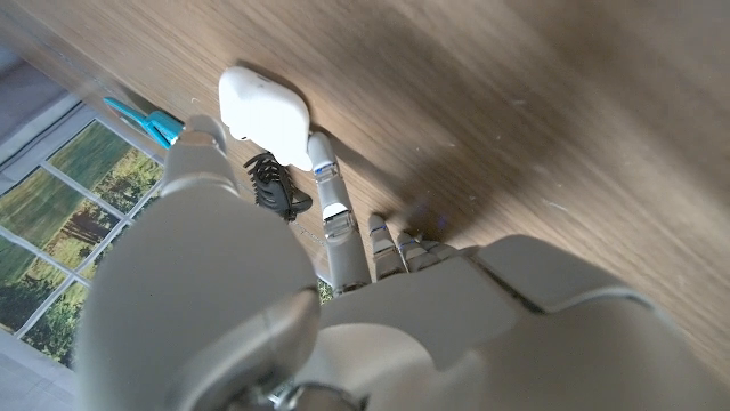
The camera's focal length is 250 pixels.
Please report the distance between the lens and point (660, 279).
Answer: around 106 mm
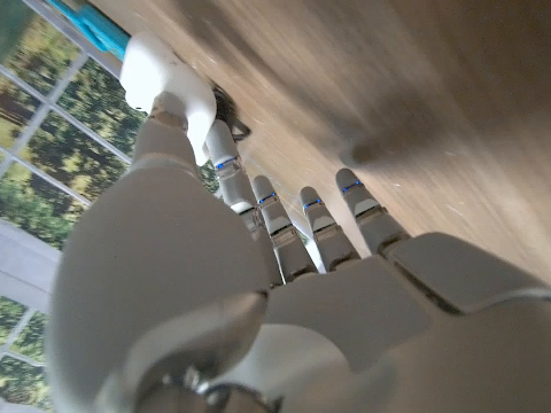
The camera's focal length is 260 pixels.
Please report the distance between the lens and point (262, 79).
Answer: around 169 mm
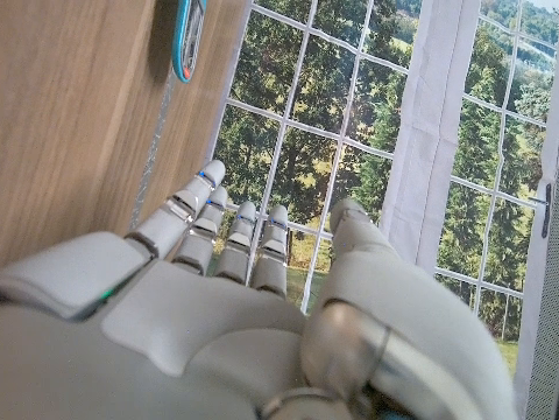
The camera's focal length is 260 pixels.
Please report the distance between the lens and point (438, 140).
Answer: around 645 mm
